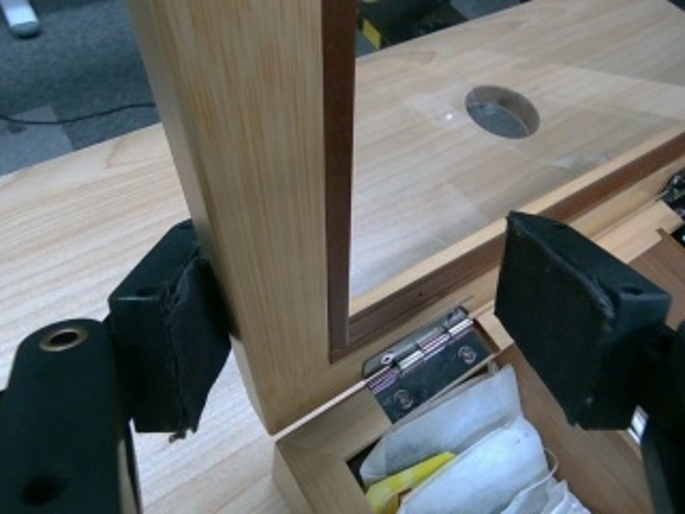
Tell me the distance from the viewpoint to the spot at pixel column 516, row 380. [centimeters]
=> 15 cm
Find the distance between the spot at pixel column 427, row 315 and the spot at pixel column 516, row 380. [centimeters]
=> 4 cm
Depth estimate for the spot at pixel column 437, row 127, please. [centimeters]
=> 29 cm
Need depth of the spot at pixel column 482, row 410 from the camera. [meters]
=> 0.15 m
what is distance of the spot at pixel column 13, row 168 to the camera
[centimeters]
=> 101 cm
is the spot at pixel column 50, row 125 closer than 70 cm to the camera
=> no
